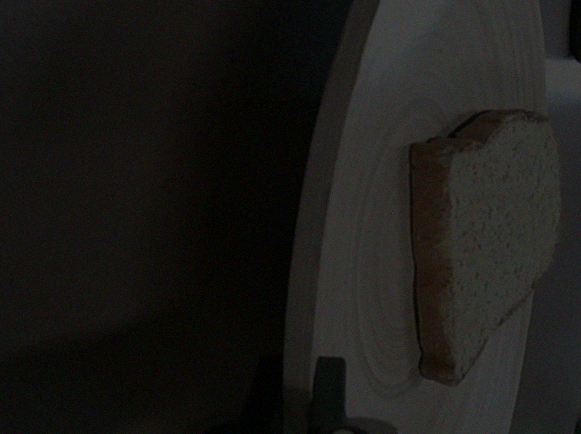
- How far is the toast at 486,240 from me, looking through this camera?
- The depth of the toast at 486,240 is 11.3 inches.
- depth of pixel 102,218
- Pixel 102,218 appears at a camera distance of 6.3 inches.
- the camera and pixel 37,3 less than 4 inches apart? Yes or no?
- no
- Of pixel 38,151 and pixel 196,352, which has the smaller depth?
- From the camera's viewpoint, the closer of pixel 38,151 and pixel 196,352 is pixel 38,151.
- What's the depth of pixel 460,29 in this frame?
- The z-distance from the camera to pixel 460,29 is 10.1 inches.
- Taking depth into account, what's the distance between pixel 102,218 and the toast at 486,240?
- The Euclidean distance from pixel 102,218 to the toast at 486,240 measures 7.4 inches.
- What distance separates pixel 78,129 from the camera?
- In this image, the depth of pixel 78,129 is roughly 5.9 inches.
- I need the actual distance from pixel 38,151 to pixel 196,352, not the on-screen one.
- From pixel 38,151 to pixel 196,352 it is 3.3 inches.
